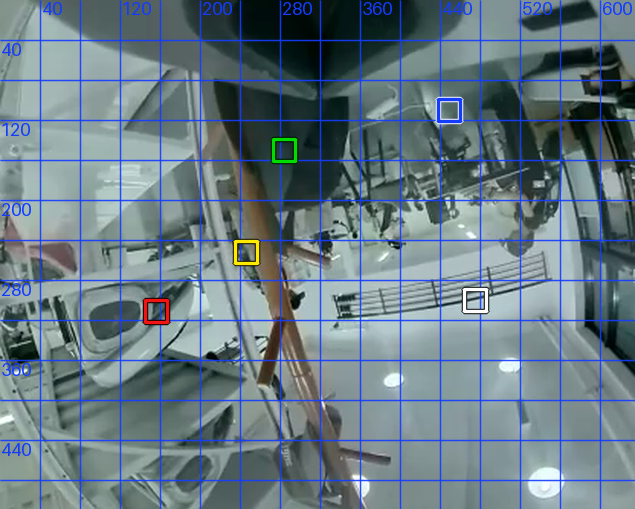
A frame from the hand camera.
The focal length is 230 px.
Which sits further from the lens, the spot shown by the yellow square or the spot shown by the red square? The spot shown by the yellow square.
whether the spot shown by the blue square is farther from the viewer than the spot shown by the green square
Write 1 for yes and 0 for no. 1
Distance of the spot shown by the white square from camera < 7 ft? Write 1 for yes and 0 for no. 0
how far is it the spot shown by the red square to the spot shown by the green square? 1.8 ft.
